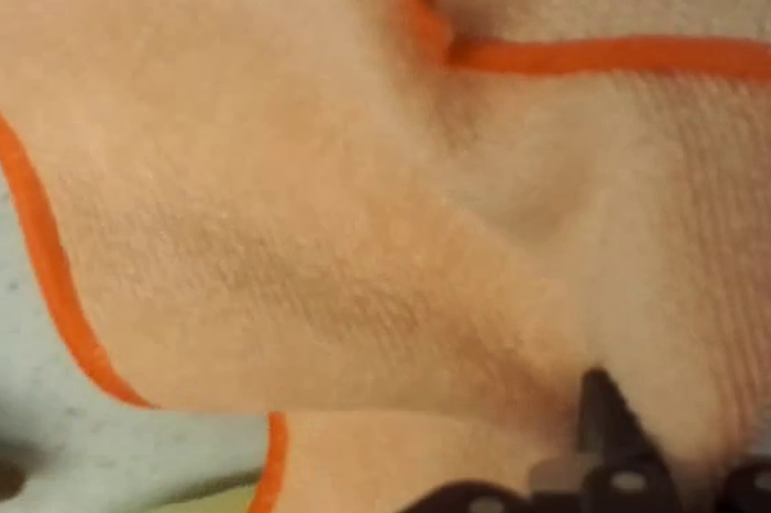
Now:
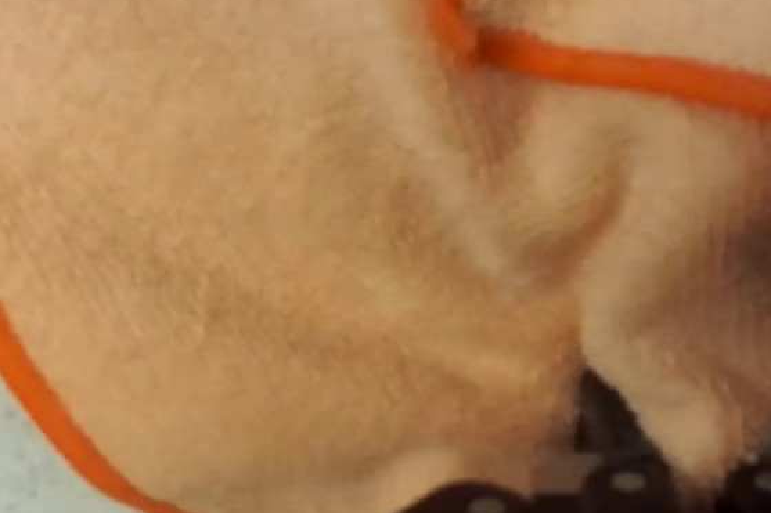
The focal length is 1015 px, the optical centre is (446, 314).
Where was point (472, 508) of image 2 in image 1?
on the gripper
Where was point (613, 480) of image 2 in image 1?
on the gripper
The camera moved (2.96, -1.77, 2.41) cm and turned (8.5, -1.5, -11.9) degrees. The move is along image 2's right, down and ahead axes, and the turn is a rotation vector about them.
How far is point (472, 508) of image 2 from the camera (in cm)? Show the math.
Same point in image 1: it moves with the camera, so can't triangulate
Estimated depth: about 11.9 cm
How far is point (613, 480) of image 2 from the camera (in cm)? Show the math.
Same point in image 1: it moves with the camera, so can't triangulate
Estimated depth: about 12.8 cm
